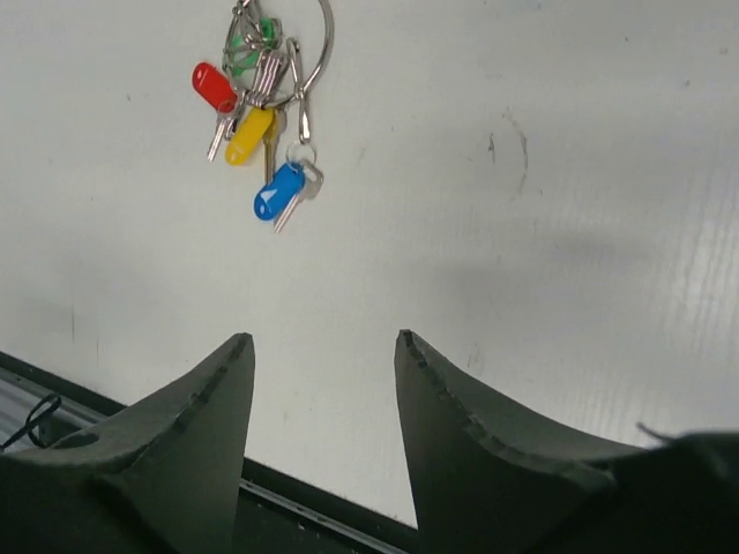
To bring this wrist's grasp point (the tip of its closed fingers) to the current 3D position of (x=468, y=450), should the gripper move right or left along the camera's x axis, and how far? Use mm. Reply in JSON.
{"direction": "right", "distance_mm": 28}

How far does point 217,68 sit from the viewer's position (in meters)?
0.35

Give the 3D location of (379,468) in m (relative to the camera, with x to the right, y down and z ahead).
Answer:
(0.006, 0.123, 0.321)

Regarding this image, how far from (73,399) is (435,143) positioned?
0.45 metres

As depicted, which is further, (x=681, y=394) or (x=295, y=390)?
(x=295, y=390)

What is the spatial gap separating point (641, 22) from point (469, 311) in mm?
158

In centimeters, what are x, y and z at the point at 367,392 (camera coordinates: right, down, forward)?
(-0.2, 7.4, 32.0)

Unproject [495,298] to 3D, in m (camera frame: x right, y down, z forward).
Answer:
(0.068, 0.012, 0.277)

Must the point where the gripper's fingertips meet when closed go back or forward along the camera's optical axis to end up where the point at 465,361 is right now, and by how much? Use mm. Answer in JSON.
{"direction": "forward", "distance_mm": 140}

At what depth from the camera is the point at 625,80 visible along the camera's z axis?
0.790 feet

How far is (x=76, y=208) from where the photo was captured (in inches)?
17.64

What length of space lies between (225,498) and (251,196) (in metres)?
0.27

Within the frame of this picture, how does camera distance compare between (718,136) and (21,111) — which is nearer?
(718,136)

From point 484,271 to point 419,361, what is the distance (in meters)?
0.17

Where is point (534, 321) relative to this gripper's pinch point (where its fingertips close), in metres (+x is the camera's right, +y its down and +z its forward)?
(0.100, 0.004, 0.121)

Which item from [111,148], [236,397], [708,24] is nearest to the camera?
[236,397]

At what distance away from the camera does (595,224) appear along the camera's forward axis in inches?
9.93

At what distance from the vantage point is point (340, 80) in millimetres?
308

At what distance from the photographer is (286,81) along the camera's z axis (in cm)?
32.7

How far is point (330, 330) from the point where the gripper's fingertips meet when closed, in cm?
18.1

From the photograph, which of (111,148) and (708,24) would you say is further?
(111,148)

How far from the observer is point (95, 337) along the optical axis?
0.45 m

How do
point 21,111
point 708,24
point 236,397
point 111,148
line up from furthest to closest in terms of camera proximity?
point 21,111 > point 111,148 > point 708,24 > point 236,397

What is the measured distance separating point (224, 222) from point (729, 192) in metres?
0.29

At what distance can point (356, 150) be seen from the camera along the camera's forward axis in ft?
1.01

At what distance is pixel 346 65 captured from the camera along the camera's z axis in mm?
305

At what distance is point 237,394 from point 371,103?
230 mm
